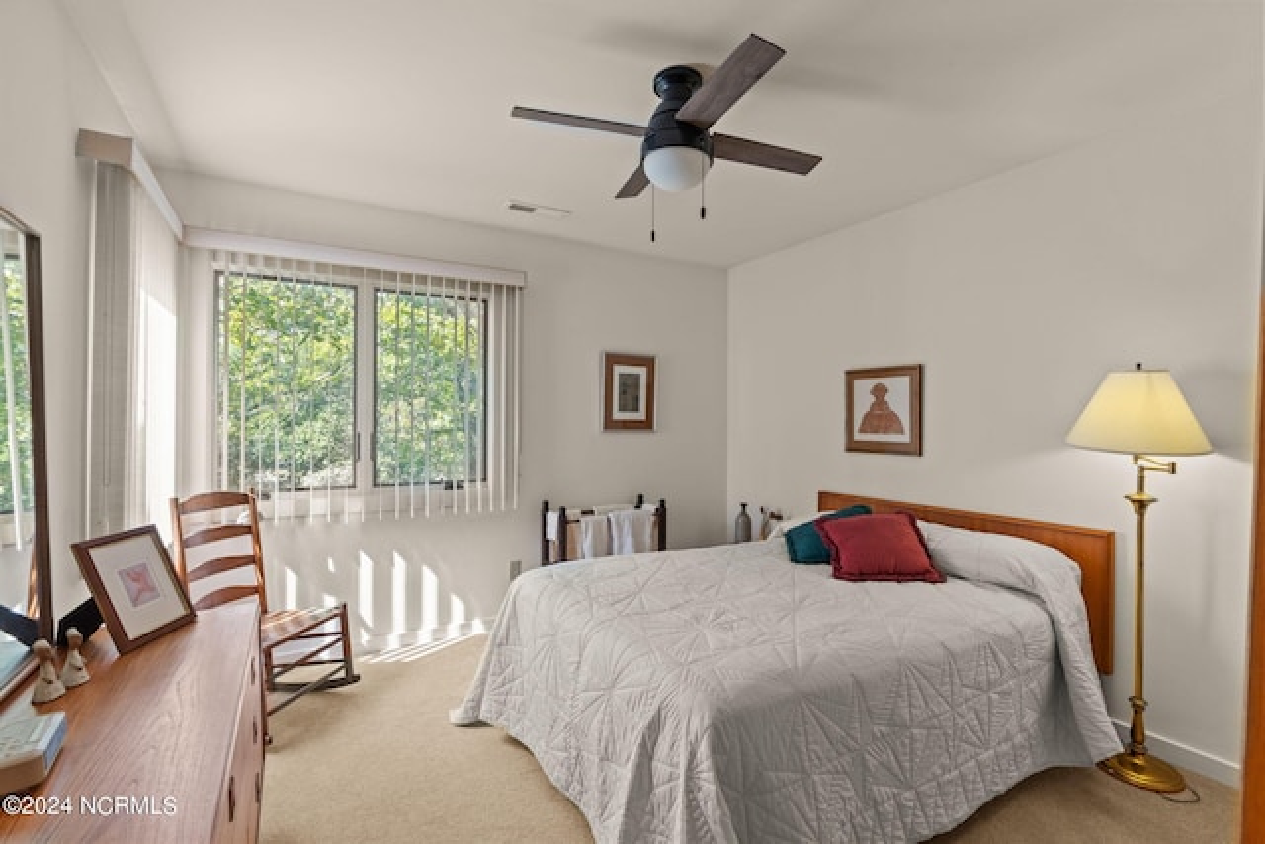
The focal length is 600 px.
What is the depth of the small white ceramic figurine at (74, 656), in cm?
124.9
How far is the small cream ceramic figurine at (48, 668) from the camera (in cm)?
118.3
